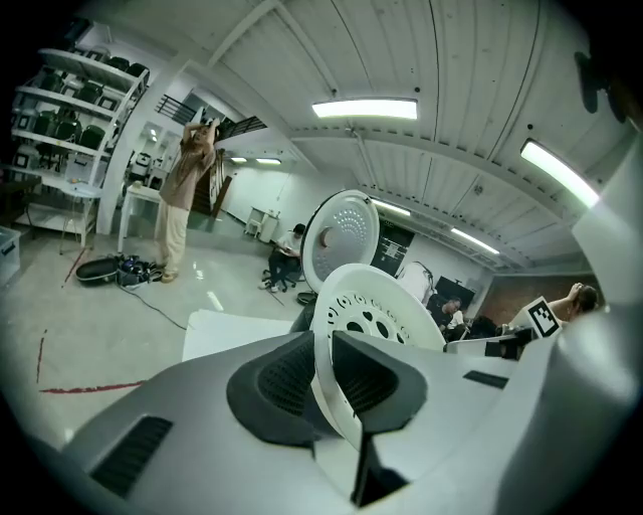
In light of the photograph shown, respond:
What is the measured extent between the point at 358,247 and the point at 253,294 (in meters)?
1.914

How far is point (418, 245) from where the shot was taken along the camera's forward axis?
4.205 m

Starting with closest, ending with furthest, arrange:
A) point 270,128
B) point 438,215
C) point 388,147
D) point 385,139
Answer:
point 385,139
point 388,147
point 270,128
point 438,215

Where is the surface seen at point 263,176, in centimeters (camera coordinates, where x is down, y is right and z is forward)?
(-252.5, -184.6, 428.0)

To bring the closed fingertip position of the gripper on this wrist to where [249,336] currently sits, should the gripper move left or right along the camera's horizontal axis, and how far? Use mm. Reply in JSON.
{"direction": "left", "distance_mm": 221}

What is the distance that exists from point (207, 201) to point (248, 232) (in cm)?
176.1

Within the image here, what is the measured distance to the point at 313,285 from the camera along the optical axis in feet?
1.067

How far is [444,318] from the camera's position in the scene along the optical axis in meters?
1.782

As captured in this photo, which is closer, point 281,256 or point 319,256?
point 319,256

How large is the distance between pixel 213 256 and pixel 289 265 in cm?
134.7

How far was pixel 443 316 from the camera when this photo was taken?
179.7 centimetres

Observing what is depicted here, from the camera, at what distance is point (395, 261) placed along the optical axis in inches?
168.93

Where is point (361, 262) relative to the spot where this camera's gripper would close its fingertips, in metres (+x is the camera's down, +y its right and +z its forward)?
(-0.038, 0.107, 0.334)

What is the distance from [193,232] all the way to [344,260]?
2.924 metres

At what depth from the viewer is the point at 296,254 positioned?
2464 mm

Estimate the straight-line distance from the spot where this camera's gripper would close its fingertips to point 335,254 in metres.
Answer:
0.259

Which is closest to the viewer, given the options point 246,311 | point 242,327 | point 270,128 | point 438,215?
point 242,327

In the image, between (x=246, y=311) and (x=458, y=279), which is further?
(x=458, y=279)

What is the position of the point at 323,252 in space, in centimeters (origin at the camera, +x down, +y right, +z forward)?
(-0.8, 0.1, 33.1)

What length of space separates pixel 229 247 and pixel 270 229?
120.7 cm

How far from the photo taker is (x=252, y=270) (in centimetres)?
257.7

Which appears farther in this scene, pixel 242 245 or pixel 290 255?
pixel 242 245

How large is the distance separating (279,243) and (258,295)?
91.4 cm

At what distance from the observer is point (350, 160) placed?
294.3 cm

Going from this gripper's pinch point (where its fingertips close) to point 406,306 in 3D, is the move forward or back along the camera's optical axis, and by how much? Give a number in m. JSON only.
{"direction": "forward", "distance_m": 0.089}

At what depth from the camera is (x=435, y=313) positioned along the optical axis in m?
1.879

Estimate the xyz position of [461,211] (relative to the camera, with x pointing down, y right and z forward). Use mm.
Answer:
(-936, 2882, 2430)
